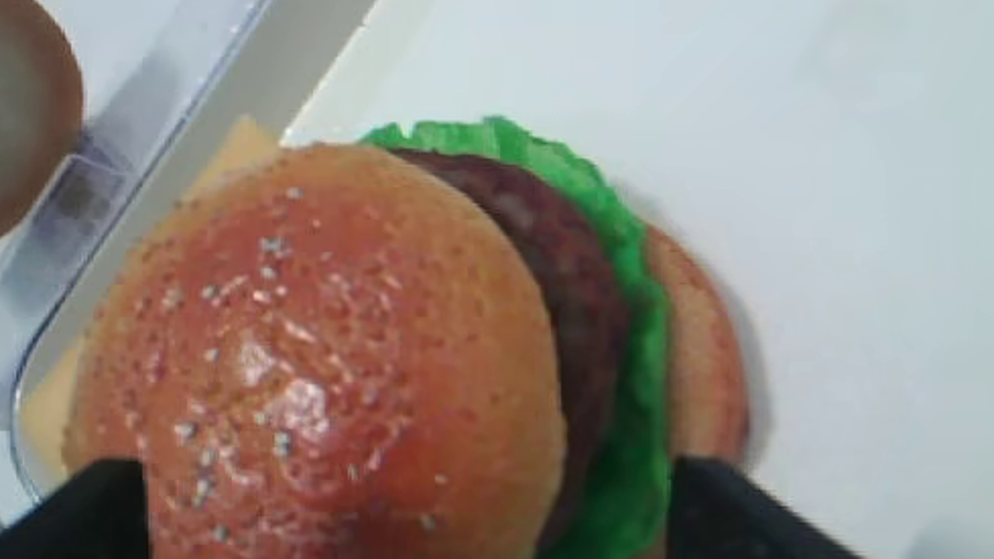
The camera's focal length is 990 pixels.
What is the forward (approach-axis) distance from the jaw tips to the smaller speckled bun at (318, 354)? Around 19 mm forward.
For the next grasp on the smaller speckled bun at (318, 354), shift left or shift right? Pretty sure it's left.
